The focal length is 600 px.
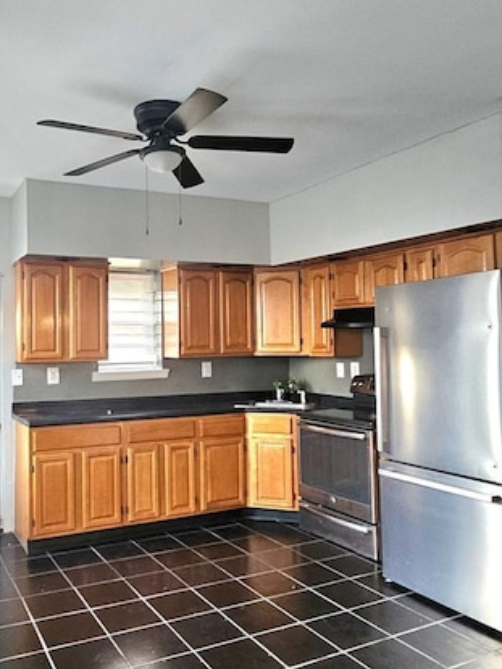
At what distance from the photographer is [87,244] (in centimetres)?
445

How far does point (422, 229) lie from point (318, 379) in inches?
77.2

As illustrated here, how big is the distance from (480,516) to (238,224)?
295 cm

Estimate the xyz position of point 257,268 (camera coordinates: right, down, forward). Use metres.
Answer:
(0.02, -0.59, 5.39)

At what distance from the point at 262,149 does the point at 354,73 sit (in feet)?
1.73

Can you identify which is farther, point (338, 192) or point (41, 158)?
point (338, 192)

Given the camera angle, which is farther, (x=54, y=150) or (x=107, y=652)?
(x=54, y=150)

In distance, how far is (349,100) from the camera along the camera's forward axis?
3184mm

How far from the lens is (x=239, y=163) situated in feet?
13.4

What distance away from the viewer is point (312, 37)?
2468 mm

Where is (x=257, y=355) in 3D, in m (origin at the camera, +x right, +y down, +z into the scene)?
(0.02, 0.19, 5.55)

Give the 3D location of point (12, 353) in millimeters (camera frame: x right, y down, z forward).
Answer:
(-1941, 154, 4624)

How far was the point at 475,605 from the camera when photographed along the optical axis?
335cm

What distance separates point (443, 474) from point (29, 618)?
240cm

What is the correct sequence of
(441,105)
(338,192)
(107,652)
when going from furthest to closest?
(338,192) > (441,105) > (107,652)

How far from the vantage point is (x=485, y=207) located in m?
3.54

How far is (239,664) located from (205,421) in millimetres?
2310

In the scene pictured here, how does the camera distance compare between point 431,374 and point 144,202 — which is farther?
point 144,202

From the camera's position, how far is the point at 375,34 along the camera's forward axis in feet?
8.14

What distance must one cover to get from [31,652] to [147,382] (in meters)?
2.67

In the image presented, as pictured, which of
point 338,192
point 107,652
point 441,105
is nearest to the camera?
point 107,652

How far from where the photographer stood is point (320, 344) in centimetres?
505

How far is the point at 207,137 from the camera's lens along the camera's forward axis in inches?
113
